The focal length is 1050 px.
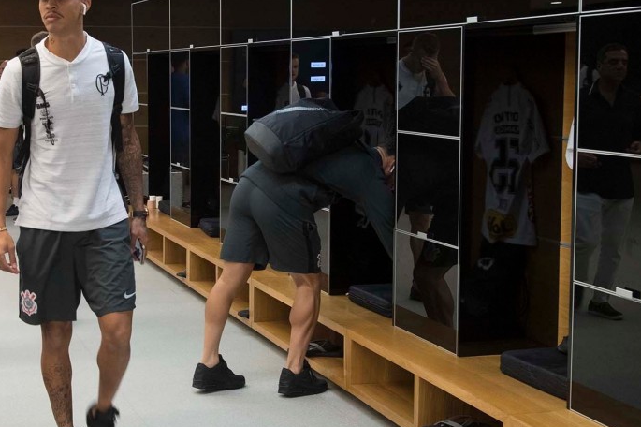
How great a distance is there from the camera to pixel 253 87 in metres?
6.52

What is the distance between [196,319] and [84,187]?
9.93 ft

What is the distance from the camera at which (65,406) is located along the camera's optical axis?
361cm

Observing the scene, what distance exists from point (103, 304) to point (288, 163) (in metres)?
1.35

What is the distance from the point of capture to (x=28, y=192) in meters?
3.50

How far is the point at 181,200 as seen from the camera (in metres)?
8.16

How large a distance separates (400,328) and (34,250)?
1801mm

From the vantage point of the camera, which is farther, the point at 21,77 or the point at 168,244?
the point at 168,244

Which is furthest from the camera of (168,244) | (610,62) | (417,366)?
(168,244)

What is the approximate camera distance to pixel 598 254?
3.31 meters

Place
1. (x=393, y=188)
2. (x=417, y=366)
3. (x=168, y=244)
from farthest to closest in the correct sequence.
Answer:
(x=168, y=244) > (x=393, y=188) > (x=417, y=366)

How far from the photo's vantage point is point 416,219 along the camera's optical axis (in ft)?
14.7

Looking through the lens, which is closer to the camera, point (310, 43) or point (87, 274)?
point (87, 274)

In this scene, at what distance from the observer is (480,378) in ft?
12.7

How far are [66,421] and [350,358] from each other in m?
1.42

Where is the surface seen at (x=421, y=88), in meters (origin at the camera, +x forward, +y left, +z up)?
(4.36, -0.42, 0.52)

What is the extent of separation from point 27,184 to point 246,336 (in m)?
2.65

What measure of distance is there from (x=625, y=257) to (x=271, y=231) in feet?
6.16

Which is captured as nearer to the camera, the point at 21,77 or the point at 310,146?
the point at 21,77

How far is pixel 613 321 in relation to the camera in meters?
3.23

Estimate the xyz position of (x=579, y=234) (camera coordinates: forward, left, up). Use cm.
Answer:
(337, -83, -7)

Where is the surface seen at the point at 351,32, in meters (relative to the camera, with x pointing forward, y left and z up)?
(5.08, -0.15, 0.87)

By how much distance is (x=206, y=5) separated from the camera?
7.29m
